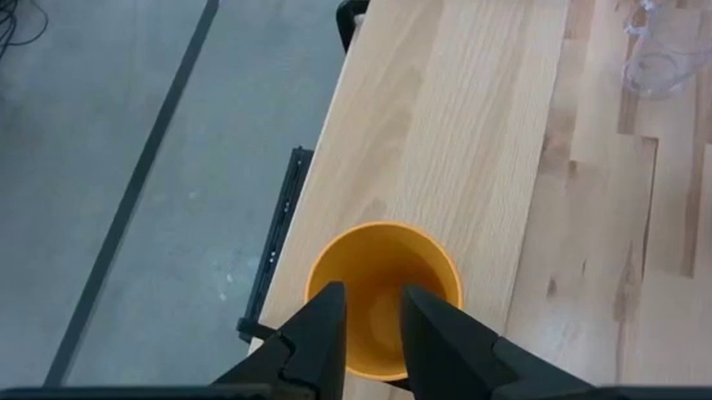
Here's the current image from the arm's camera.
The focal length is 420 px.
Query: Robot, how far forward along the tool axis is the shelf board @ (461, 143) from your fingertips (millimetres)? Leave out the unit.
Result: 283
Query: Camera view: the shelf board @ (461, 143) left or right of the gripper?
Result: right
